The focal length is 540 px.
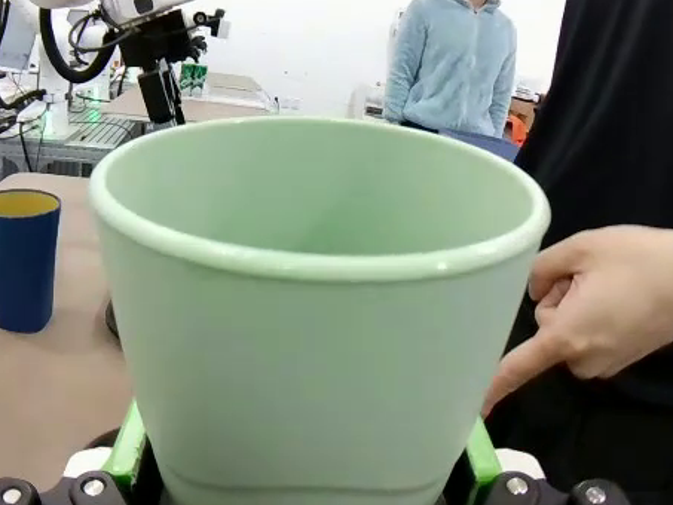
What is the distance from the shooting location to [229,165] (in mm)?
116

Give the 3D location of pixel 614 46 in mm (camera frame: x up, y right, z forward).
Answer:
(161, 222, 364)

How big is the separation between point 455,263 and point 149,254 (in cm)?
3.7

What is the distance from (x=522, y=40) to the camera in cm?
448.7

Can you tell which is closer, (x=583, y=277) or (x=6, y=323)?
(x=583, y=277)

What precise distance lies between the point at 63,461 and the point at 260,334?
0.337 metres

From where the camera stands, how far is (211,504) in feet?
0.289

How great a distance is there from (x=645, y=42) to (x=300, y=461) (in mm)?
385

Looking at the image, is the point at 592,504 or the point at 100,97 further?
the point at 100,97

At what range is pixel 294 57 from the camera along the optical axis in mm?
4817

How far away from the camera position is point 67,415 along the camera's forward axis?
14.10 inches

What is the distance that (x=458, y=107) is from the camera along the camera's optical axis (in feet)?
6.529

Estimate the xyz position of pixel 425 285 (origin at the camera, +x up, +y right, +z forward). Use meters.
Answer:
(-0.004, 0.010, 0.063)

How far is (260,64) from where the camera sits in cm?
476.7

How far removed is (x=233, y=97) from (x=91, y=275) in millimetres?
1717

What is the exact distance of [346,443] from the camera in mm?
74

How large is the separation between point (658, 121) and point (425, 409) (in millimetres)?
344

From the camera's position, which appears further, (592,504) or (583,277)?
(583,277)

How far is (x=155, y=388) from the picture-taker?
7.8 centimetres

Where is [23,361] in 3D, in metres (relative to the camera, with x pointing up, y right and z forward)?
(-0.095, -0.266, 0.398)

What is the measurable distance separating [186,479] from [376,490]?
0.034m

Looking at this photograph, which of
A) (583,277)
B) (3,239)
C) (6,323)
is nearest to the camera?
(583,277)

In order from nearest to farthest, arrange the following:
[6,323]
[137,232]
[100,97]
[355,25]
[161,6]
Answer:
[137,232] → [6,323] → [161,6] → [100,97] → [355,25]
